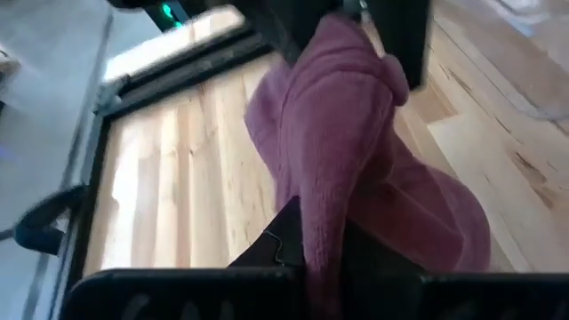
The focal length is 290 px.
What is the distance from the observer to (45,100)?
263.2cm

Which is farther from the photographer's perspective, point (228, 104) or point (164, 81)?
point (164, 81)

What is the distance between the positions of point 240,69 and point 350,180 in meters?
0.387

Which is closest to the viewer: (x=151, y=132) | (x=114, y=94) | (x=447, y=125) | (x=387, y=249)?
(x=387, y=249)

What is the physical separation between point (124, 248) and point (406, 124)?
0.347 meters

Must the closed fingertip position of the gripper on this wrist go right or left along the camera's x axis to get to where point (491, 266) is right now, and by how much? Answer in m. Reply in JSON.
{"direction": "right", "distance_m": 0.143}

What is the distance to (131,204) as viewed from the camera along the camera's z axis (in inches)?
14.56

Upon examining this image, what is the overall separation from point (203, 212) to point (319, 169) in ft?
0.867

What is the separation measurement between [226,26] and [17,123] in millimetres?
3148

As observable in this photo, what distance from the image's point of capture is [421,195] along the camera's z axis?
13.3cm

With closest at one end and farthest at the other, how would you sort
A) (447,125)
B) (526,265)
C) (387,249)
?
1. (387,249)
2. (526,265)
3. (447,125)

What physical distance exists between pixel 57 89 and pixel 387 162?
3.433 m

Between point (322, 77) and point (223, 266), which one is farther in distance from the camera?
point (223, 266)

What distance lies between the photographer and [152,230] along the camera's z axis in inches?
13.23

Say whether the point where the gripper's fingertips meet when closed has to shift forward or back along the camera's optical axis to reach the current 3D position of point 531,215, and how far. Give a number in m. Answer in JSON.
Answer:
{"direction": "forward", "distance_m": 0.111}

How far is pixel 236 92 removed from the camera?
16.21 inches

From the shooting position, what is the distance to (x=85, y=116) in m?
2.259

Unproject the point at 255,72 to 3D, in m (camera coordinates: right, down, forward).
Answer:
(-0.045, -0.132, 0.421)

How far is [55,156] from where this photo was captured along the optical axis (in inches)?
83.61

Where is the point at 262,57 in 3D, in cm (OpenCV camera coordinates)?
(-3.6, -15.8, 43.3)

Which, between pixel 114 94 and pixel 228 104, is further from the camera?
pixel 114 94

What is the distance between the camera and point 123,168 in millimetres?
411

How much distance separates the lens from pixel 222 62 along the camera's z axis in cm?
43.5

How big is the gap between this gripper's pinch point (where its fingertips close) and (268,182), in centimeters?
20.9

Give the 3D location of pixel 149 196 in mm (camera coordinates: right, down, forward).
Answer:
(-174, 43, 366)

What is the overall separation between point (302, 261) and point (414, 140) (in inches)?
10.08

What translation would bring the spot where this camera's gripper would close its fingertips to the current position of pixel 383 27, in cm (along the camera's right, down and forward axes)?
(3.2, -7.8, 1.6)
